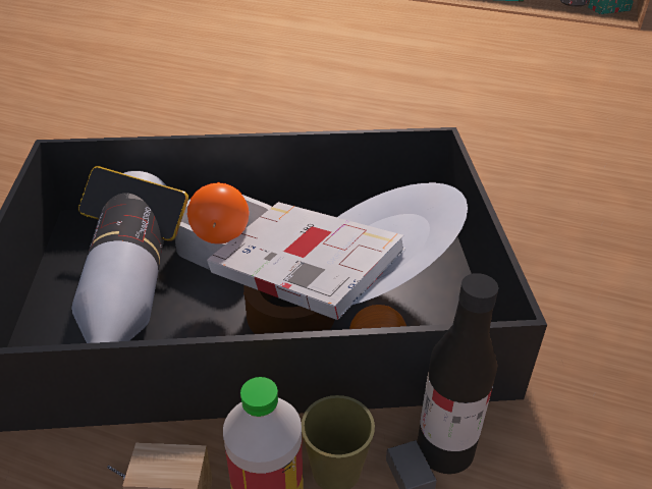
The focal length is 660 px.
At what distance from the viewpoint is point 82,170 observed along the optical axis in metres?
0.957

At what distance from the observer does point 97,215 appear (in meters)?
0.882

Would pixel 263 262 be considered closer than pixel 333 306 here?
No

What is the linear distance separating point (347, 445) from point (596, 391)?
29.6 cm

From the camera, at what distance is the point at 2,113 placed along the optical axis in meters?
1.234

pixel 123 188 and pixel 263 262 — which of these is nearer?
pixel 263 262

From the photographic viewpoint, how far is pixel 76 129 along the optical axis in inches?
46.86

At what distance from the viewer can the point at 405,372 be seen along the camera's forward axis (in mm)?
689

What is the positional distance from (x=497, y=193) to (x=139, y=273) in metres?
0.574

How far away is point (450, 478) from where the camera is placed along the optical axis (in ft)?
2.165

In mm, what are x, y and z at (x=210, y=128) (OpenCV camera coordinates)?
(-209, -209, 1197)

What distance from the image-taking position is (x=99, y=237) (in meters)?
0.818

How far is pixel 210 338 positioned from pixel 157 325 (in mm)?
198

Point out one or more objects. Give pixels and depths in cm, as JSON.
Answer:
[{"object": "cup", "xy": [337, 436], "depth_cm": 66.9}, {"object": "phone", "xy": [150, 193], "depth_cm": 87.7}, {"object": "bottle", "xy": [459, 380], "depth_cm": 57.5}, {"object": "book", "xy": [308, 258], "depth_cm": 73.6}]

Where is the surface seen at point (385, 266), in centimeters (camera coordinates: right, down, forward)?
(6.6, 2.4, 72.6)

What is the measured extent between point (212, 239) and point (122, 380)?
0.656 ft

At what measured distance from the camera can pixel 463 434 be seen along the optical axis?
0.621 metres

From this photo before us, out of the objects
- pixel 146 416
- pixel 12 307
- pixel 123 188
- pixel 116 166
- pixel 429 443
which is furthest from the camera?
pixel 116 166
